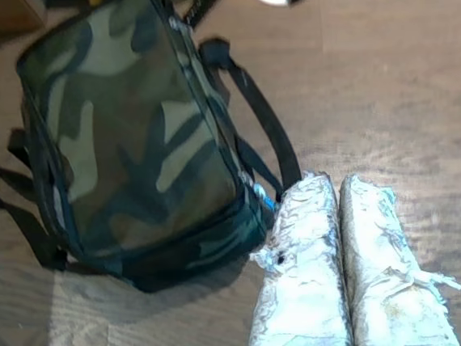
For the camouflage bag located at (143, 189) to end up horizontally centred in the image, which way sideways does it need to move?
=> right
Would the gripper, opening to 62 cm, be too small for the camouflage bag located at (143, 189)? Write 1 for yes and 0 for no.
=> 0
